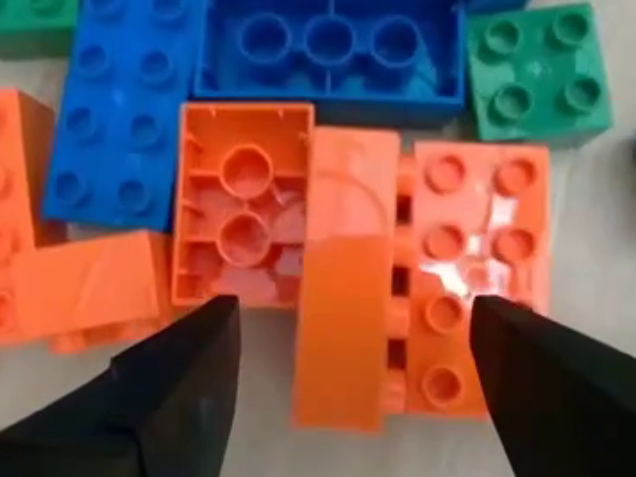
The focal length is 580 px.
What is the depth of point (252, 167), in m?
0.14
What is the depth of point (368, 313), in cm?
11.9
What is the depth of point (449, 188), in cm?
12.6
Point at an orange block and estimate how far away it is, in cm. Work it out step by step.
Pixel: (343, 276)
Edges: (336, 430), (355, 130)
Span in pixels = sqrt((355 - 336)^2 + (430 - 130)^2) = 301 px
Actual span ≈ 6.3 cm
Distance from the camera = focal length * actual span / span in pixels = 580 * 6.3 / 301 = 12.1 cm
